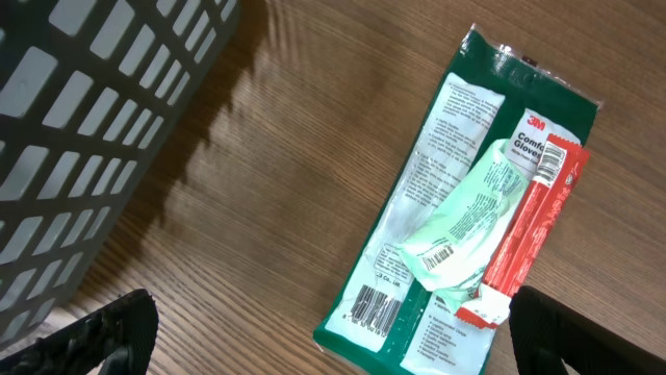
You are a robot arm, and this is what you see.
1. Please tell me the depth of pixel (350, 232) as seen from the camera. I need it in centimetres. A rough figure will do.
Roughly 29 cm from the viewpoint.
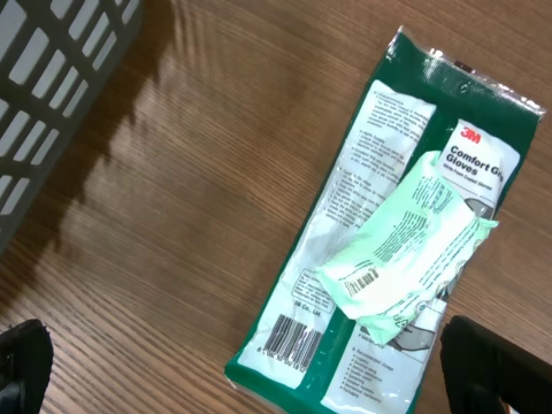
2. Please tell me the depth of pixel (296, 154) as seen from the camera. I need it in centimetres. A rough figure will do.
Roughly 30 cm from the viewpoint.
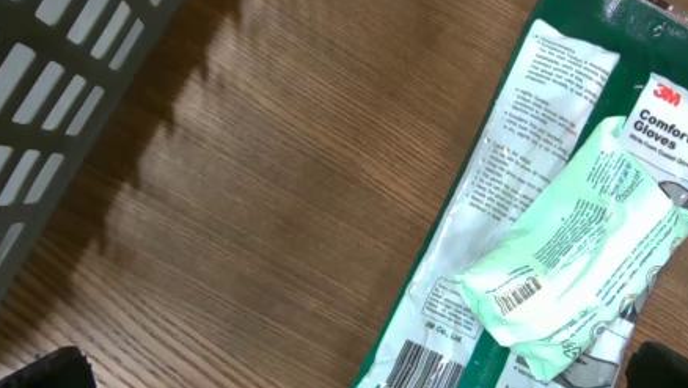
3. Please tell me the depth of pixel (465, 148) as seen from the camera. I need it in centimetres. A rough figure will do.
Roughly 29 cm from the viewpoint.
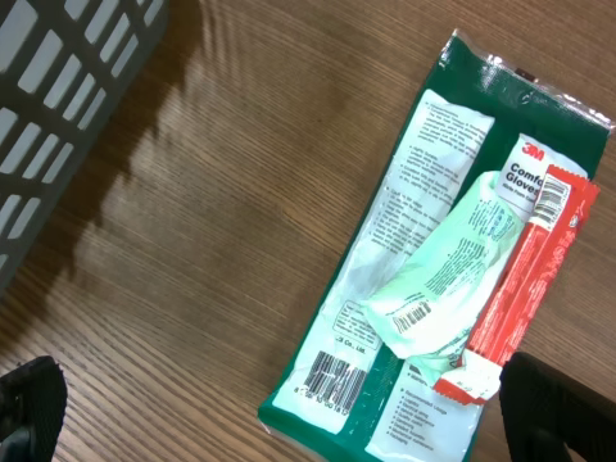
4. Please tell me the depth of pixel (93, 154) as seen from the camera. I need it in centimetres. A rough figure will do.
Roughly 28 cm from the viewpoint.
